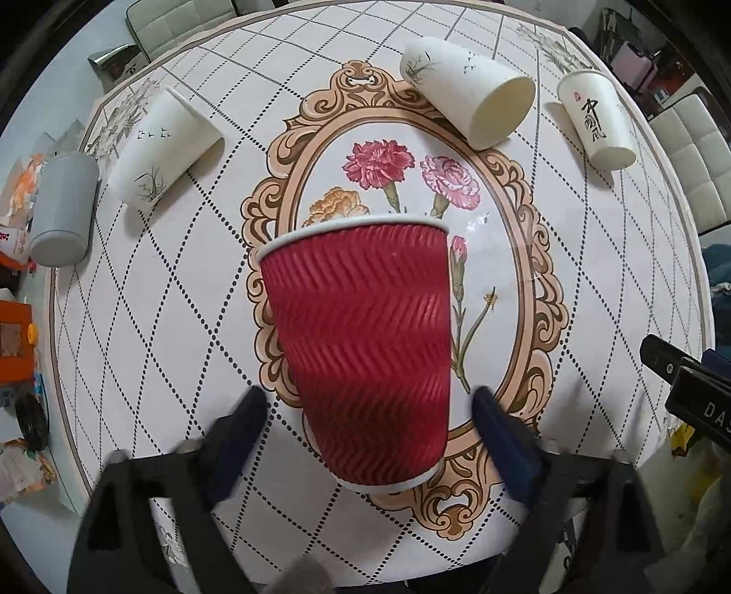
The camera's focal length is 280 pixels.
Q1. What's the camera's distance to the point at (x=256, y=140)? Use meters.
A1. 0.18 m

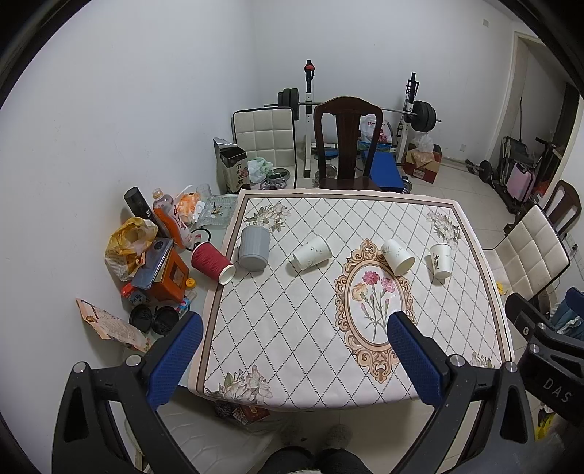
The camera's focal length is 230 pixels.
Q2. What's the camera's distance to the point at (x=243, y=141)? Use meters.
A2. 1.34 m

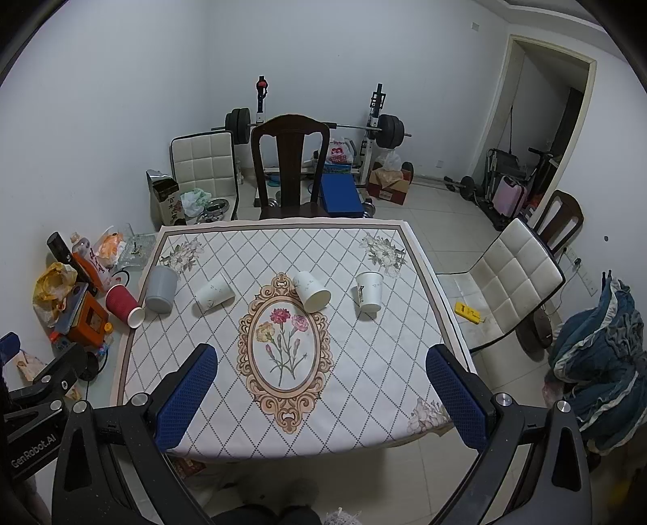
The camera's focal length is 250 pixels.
Q3. What's the camera's distance to the point at (x=506, y=357)? Use meters.
A3. 1.27 m

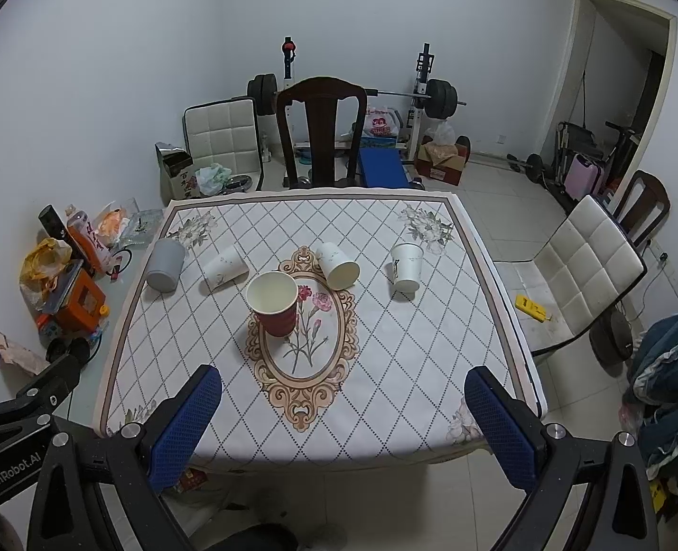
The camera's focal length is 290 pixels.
Q4. What's the camera's distance to the point at (x=160, y=149)? Use meters.
A4. 1.03 m

